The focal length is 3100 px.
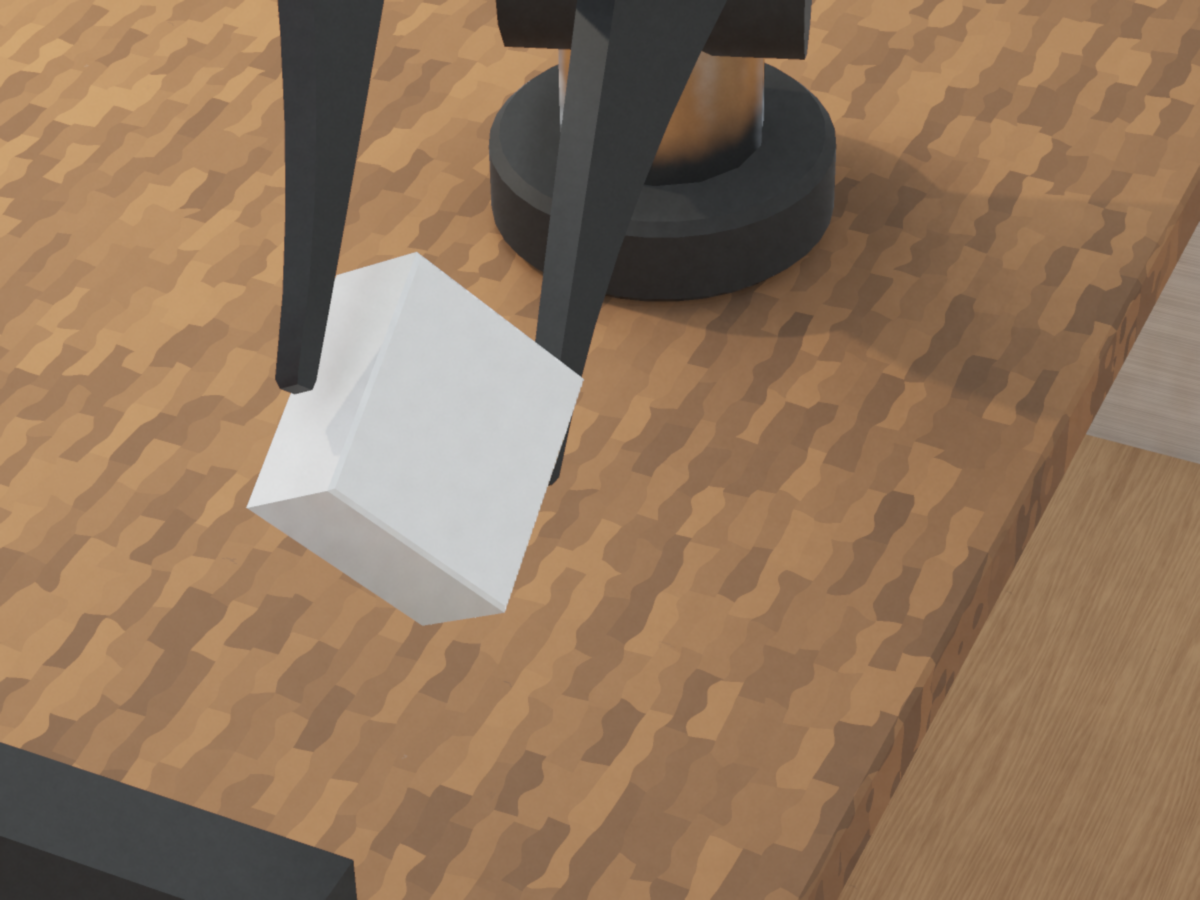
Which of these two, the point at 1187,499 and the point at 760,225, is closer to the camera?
the point at 760,225

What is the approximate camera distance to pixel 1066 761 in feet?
6.66

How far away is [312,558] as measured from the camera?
3.324 feet

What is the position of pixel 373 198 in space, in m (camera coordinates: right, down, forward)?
(-0.086, -0.095, 1.175)

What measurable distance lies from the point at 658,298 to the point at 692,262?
0.064 ft

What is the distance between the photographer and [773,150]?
3.717 feet

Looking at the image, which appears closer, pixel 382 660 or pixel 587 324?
pixel 587 324

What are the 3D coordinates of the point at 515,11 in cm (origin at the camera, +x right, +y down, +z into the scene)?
(-2.9, -15.1, 106.7)

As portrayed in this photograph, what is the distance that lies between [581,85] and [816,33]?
0.64 metres

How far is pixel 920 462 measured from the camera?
1.05 m

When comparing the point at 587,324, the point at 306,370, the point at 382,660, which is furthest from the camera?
the point at 382,660

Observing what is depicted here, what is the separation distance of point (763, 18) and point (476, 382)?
1.628 feet

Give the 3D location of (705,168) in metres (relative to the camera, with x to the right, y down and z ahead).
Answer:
(0.038, -0.101, 1.115)

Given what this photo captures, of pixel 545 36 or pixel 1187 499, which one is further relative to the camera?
pixel 1187 499

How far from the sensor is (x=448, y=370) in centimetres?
58.3

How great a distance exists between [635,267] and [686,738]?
0.22 meters

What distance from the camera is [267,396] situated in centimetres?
108.1

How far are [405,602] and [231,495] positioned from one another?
17.83 inches

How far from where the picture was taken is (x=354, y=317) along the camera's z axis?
58.6cm

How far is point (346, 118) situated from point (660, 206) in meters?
0.53

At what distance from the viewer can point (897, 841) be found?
1.98 metres

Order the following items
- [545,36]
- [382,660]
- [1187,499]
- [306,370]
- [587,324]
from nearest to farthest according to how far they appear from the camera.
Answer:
1. [306,370]
2. [587,324]
3. [382,660]
4. [545,36]
5. [1187,499]

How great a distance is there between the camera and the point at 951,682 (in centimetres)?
100.1
